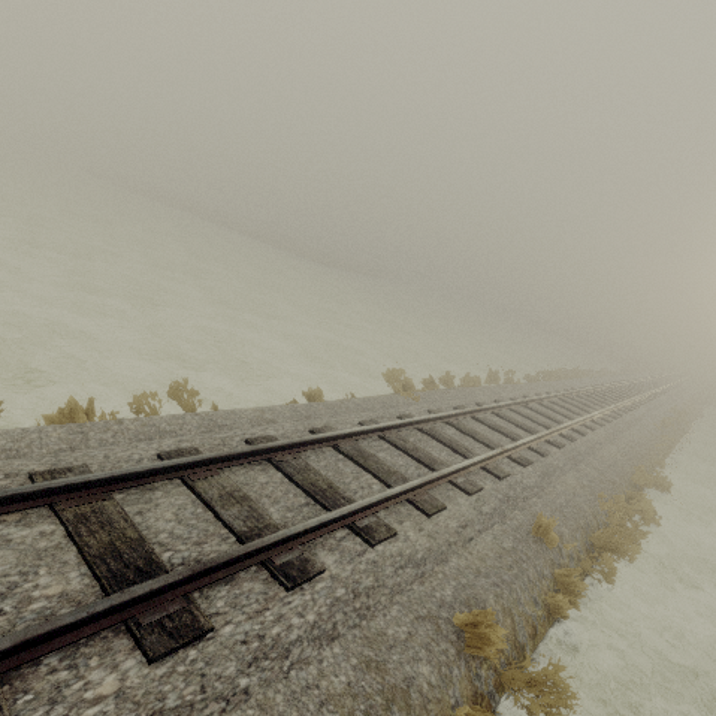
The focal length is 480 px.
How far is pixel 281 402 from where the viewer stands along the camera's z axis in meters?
11.9

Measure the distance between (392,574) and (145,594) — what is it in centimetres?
277

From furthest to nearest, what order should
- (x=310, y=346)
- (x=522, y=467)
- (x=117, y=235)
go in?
(x=117, y=235) → (x=310, y=346) → (x=522, y=467)

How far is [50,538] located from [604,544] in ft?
29.2

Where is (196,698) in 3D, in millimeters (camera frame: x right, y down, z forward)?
(-1153, 2431, 3269)

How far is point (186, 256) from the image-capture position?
2779cm

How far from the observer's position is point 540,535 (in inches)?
306

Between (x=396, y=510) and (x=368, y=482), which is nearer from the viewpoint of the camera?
(x=396, y=510)

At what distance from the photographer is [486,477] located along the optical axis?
895cm

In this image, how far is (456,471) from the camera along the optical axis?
8.36 m

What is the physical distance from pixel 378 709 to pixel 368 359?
15.2 m

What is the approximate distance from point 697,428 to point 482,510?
31170 mm

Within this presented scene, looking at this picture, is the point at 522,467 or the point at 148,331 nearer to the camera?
the point at 522,467

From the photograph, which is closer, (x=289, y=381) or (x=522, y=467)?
(x=522, y=467)

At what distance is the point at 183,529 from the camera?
4.74m

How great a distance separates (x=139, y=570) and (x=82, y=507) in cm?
98

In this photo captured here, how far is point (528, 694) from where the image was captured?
4.91 meters

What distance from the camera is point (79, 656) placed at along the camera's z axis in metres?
3.19

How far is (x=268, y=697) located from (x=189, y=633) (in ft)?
2.57

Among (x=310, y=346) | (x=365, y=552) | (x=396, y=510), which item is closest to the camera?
(x=365, y=552)

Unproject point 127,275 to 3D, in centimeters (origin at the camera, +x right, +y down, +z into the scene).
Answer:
(-928, -328, 1894)
